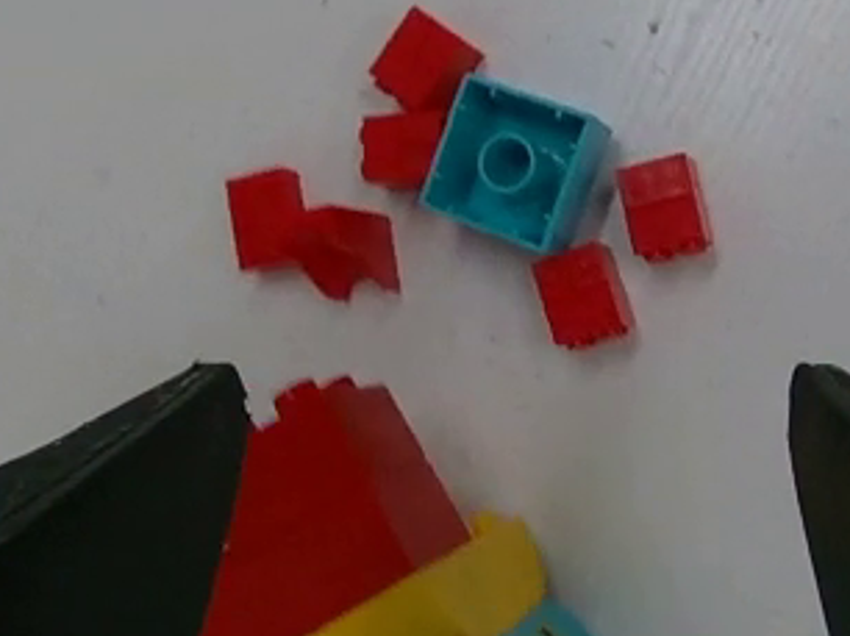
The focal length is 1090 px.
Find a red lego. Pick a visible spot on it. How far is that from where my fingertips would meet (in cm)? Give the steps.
Where the fingertips would meet: pixel (507, 389), depth ~ 14.9 cm
Red lego: pixel (581, 290), depth ~ 23.6 cm
Forward = object depth - fingertip depth = 23.6 - 14.9 = 8.7 cm
Right of the fingertips ~ 1.3 cm
Down from the fingertips ~ -1.2 cm
Distance = sqrt(forward**2 + right**2 + down**2) = sqrt(8.7**2 + 1.3**2 + (-1.2)**2) = 8.9 cm
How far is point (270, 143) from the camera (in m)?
0.275
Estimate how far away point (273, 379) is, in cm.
27.3
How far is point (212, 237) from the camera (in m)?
0.279
